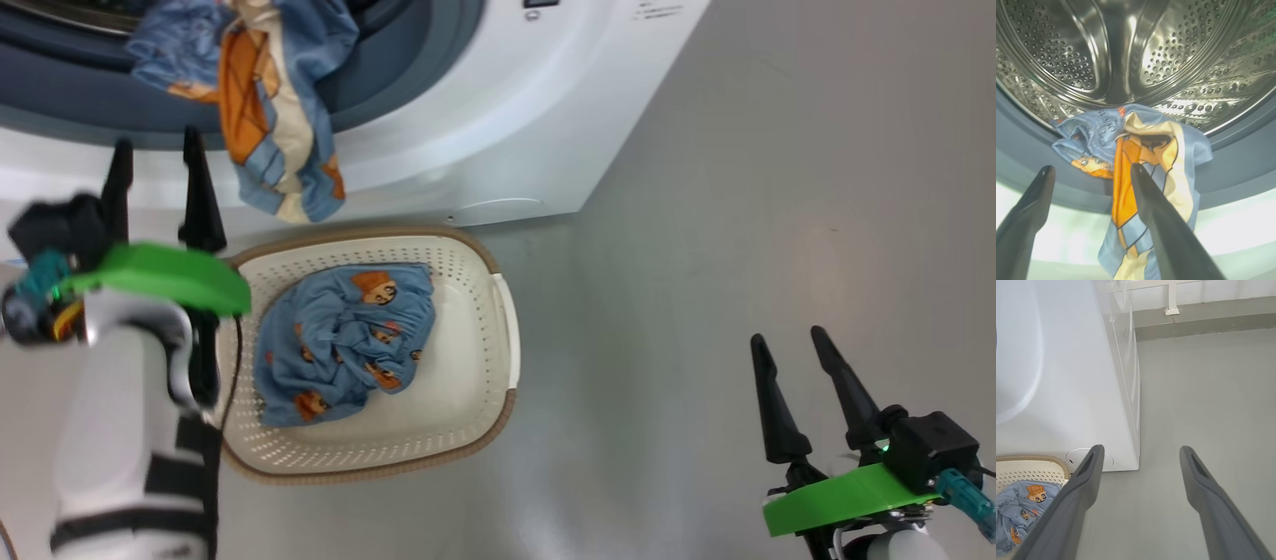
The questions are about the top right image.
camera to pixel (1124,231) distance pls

15.1 centimeters

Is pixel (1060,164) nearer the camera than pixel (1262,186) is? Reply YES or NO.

YES

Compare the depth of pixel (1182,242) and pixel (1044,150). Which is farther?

pixel (1044,150)

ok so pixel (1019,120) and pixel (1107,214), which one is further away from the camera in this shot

pixel (1107,214)

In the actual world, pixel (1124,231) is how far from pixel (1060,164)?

7.5 centimeters

